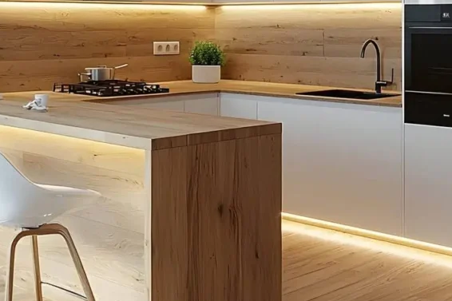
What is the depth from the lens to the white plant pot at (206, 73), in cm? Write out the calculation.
Edges: (191, 74), (221, 74)
Physical size across the view ≈ 20.4 cm
Size in the image = 221 - 191 = 30 px
Focal length ≈ 850 px
Depth = focal length × physical size / size in the image = 850 × 20.4 / 30 = 578.0 cm
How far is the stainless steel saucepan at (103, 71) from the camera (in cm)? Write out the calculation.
Edges: (82, 72), (125, 67)
Physical size across the view ≈ 27.0 cm
Size in the image = √((125 - 82)² + (72 - 67)²) = 43 px
Depth = focal length × physical size / size in the image = 850 × 27.0 / 43 = 533.7 cm
